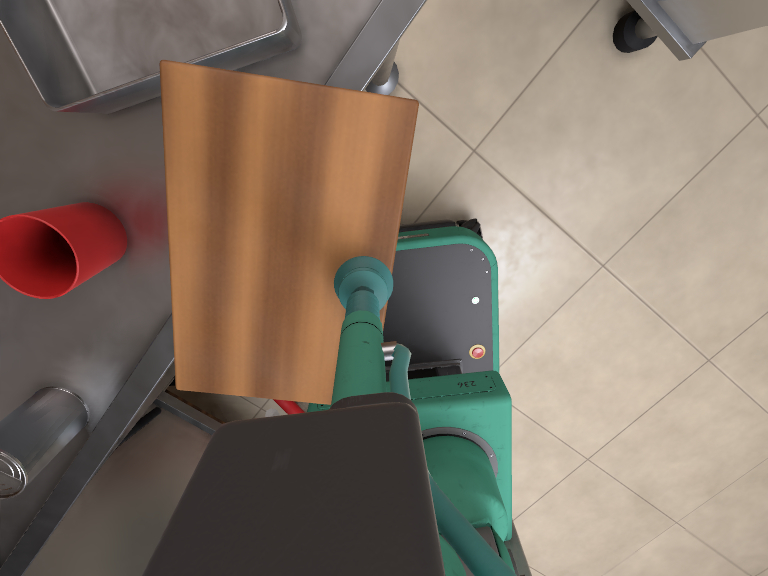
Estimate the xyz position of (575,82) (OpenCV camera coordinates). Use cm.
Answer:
(55.3, -59.3, 119.9)

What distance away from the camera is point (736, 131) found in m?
1.256

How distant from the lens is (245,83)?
19.1cm

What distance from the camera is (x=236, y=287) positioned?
228mm

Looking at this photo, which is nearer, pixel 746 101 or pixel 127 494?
pixel 127 494

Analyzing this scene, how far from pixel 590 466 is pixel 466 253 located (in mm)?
1223

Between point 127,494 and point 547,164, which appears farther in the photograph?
point 547,164

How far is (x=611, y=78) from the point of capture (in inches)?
47.11

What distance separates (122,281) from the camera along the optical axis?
44.6 centimetres

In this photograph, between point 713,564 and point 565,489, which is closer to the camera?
point 565,489

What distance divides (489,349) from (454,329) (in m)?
0.126

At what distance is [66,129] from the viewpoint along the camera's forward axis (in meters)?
0.390

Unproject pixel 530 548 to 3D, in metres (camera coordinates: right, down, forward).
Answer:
(0.672, 1.194, 1.903)

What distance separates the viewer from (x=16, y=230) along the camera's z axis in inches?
14.42

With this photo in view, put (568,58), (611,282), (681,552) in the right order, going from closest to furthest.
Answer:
(568,58) < (611,282) < (681,552)

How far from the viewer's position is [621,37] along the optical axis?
1.122 meters

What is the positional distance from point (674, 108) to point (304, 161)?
4.730ft

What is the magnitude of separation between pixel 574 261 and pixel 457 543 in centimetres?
146.3

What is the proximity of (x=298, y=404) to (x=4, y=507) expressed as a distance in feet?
3.467

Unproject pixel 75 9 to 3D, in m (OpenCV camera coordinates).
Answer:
(-0.261, -0.235, 0.351)

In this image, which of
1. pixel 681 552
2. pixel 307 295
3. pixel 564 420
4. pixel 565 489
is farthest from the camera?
pixel 681 552

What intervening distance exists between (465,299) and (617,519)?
145.8 cm

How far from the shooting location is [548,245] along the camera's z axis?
1376 millimetres
